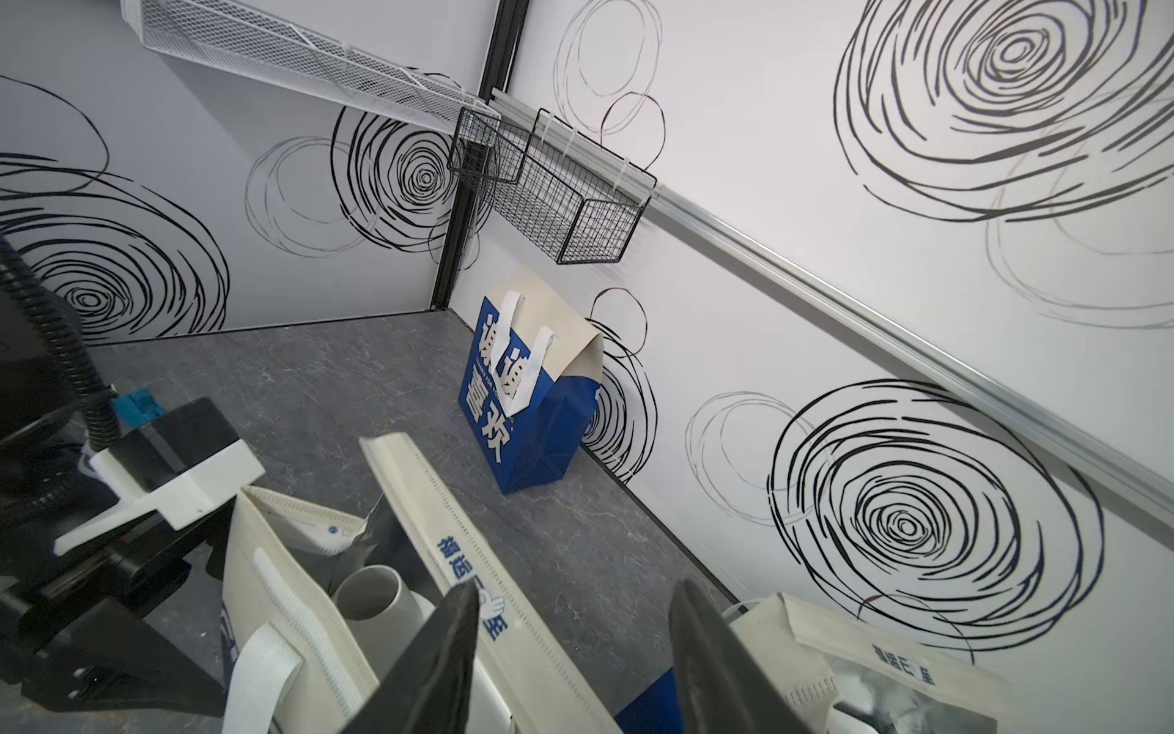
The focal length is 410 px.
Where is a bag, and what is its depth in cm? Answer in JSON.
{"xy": [535, 355], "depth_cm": 53.5}
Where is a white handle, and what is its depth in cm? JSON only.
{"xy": [515, 404], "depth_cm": 54.0}
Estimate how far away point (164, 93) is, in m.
0.49
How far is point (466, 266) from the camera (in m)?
0.94
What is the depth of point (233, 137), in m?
0.56
